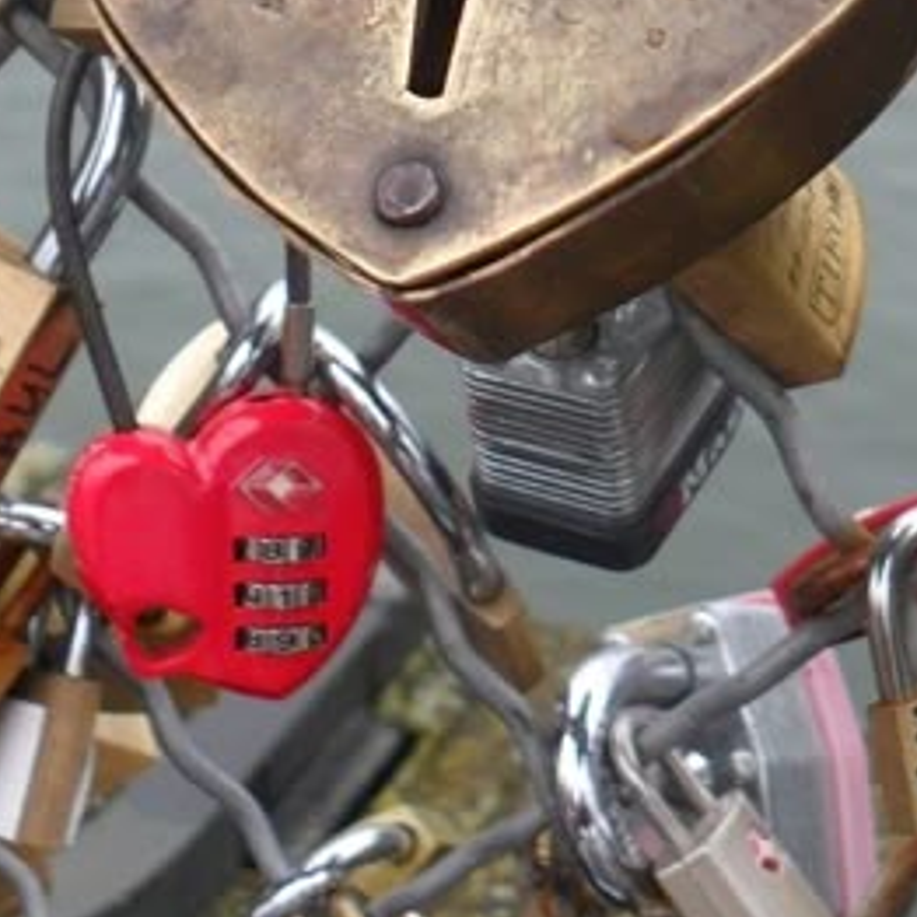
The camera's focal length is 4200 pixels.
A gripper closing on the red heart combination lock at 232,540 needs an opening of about 4.0 centimeters.
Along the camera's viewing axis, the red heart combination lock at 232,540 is 53.6 centimeters out.
